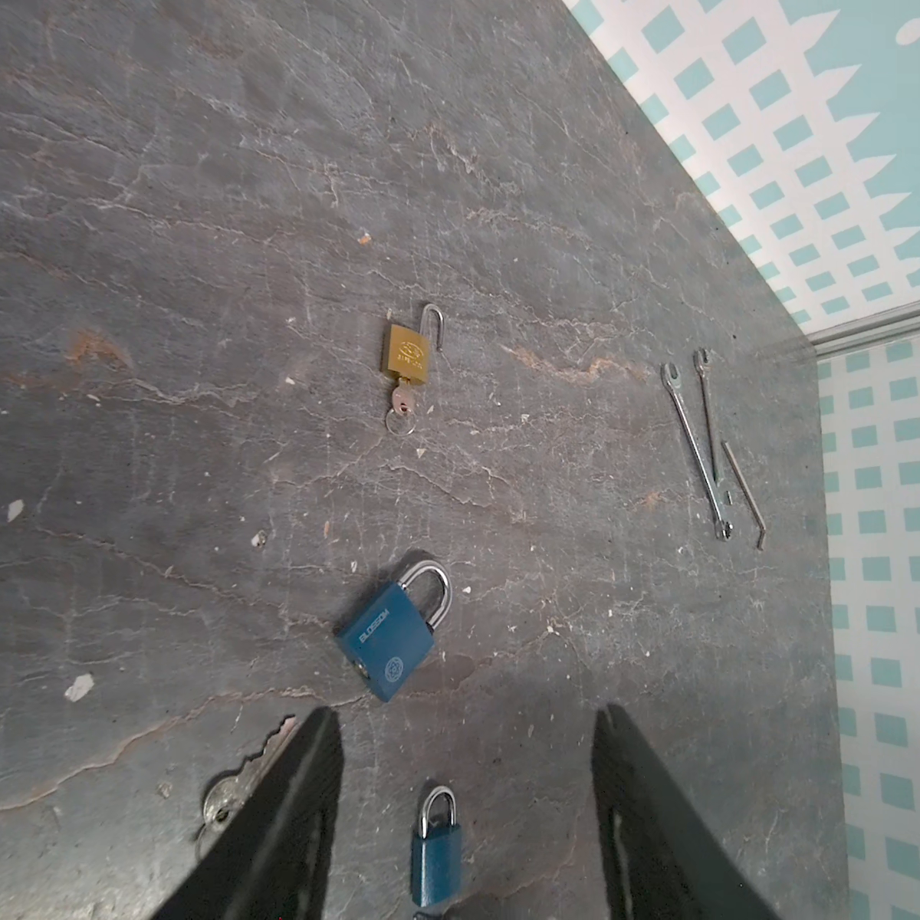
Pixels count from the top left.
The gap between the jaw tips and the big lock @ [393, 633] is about 15.0 cm.
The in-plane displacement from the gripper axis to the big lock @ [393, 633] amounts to 3.0 cm to the left and 9.2 cm down.
